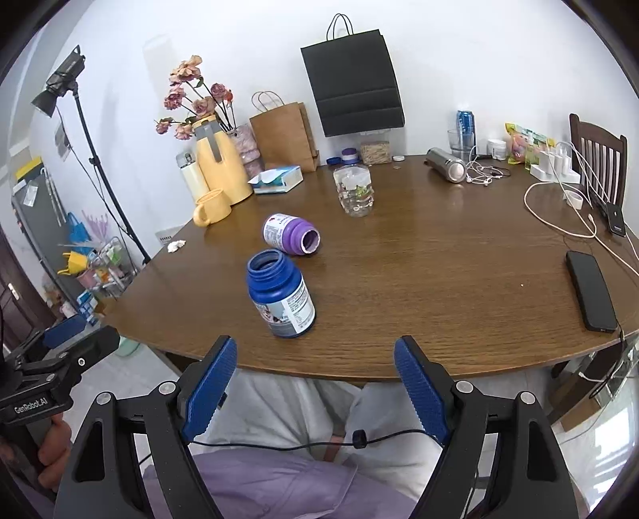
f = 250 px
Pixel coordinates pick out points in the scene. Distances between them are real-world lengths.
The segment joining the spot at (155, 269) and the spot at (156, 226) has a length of ninety-nine centimetres.
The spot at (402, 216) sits forty-four centimetres from the camera.
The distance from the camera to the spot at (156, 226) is one hundred thirty centimetres.
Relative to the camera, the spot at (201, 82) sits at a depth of fifty-one centimetres.
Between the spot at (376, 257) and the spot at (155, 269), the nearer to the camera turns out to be the spot at (376, 257).
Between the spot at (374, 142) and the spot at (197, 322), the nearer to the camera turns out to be the spot at (197, 322).
